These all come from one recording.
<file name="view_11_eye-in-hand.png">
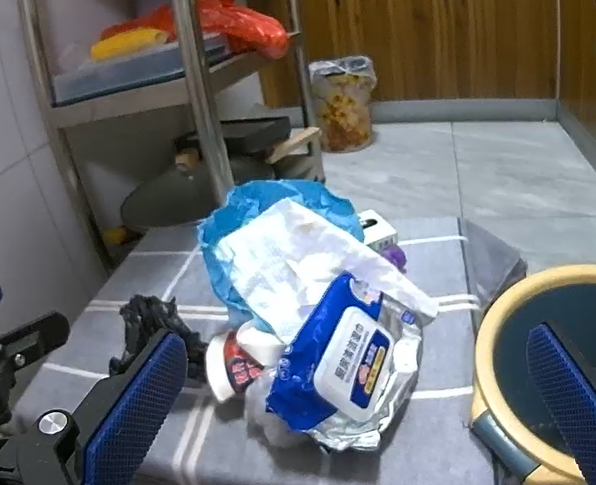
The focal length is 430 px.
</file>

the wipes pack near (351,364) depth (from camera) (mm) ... 336
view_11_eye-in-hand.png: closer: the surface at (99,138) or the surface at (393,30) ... surface at (99,138)
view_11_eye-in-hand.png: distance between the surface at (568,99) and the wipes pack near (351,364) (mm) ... 1413
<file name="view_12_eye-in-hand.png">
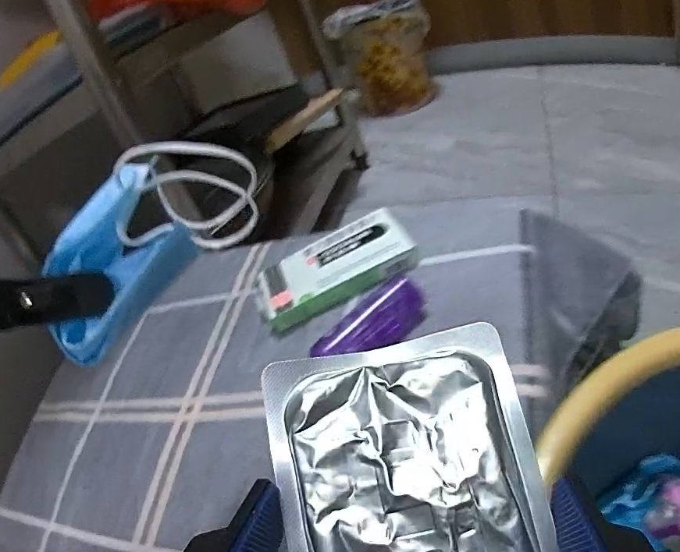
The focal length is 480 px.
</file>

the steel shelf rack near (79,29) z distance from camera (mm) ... 372
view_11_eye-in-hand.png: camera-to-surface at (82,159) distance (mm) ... 834
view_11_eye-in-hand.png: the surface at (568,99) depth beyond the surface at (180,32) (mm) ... 705
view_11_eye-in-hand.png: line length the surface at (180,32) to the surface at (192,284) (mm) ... 345
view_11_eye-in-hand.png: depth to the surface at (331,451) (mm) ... 289
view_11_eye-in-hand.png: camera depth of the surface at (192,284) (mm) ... 560
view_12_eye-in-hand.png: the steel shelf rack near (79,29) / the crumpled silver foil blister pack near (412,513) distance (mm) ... 490
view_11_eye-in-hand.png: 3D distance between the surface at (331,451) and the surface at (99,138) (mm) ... 850
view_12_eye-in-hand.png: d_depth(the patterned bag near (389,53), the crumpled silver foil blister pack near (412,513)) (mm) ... 1023
